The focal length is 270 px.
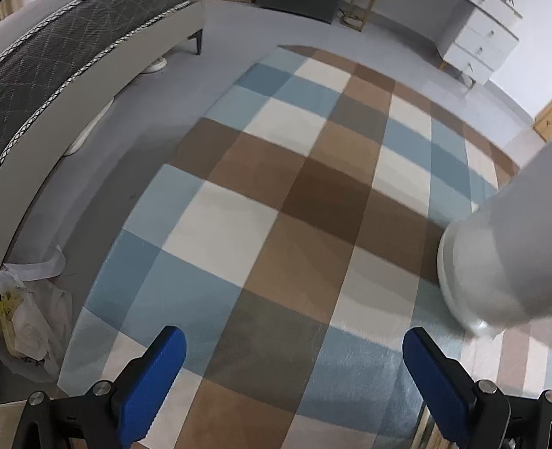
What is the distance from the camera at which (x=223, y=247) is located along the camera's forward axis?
18.6 centimetres

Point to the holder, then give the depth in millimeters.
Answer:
[509, 244], 123 millimeters

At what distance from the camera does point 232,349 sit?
0.155 m

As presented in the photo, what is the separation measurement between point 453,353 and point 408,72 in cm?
145.8

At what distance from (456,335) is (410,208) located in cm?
12.3

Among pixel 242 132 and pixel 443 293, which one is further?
pixel 242 132

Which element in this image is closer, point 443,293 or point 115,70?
point 443,293

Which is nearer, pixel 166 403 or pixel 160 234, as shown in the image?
pixel 166 403

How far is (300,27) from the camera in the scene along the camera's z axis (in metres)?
1.181

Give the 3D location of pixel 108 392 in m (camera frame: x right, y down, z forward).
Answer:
(-0.053, 0.048, 0.059)

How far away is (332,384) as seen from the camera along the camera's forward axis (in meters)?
0.152

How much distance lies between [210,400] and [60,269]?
0.557m

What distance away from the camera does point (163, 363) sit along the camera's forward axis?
8.5 centimetres

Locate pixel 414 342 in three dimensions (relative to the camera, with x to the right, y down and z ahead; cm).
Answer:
(5.7, 4.7, 9.2)

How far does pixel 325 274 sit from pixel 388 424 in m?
0.122

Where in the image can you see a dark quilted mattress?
(31,72)

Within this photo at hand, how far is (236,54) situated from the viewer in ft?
3.050

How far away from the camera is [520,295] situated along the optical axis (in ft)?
0.380

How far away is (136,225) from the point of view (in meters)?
0.183
